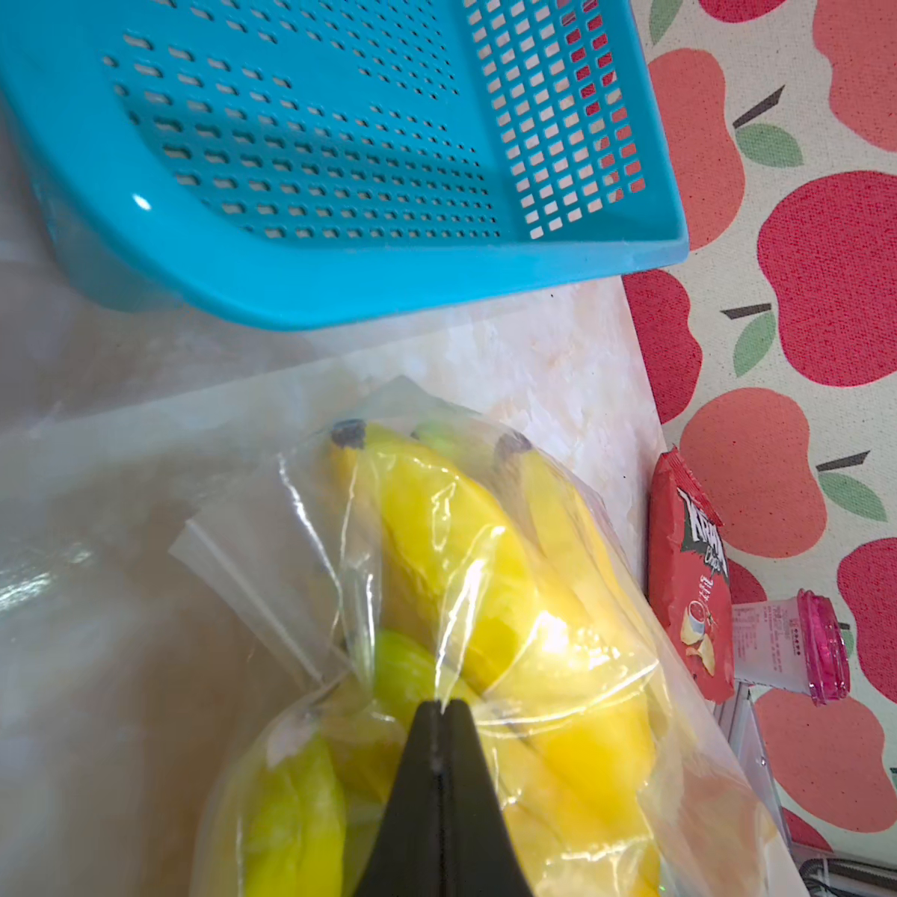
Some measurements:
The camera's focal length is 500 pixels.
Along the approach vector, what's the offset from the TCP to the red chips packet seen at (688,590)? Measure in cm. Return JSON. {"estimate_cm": 27.5}
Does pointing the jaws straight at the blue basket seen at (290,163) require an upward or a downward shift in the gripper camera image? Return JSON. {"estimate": "up"}
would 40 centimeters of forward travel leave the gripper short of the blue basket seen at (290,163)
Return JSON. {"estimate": false}
